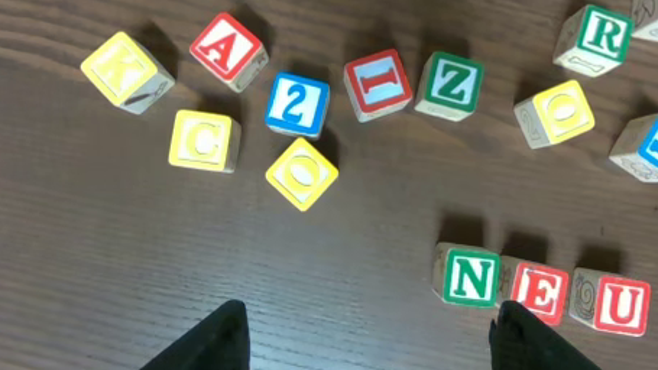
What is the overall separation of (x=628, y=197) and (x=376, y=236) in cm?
16.2

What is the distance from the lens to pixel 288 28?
28.6cm

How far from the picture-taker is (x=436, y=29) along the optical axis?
285mm

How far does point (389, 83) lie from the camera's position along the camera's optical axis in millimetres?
255

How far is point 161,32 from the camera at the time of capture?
287 mm

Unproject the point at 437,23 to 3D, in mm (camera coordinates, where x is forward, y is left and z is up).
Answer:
(285, -68, 101)

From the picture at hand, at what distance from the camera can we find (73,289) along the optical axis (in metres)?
0.286

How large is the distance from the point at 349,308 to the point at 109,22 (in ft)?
0.735

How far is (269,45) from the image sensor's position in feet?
0.939

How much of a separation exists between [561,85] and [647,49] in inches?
3.37

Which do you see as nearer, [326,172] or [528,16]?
[326,172]

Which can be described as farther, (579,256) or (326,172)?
(579,256)

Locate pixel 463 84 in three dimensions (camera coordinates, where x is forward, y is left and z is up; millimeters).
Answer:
(255, -75, 56)

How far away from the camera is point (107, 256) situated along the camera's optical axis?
0.938ft

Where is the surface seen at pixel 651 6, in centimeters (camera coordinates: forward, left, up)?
(26.4, -19.6, 10.8)

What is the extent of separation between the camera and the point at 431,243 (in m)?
0.284

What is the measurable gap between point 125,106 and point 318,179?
114 millimetres

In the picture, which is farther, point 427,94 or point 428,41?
point 428,41

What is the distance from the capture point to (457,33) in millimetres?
285

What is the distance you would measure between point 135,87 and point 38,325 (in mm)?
150

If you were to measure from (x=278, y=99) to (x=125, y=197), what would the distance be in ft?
0.364
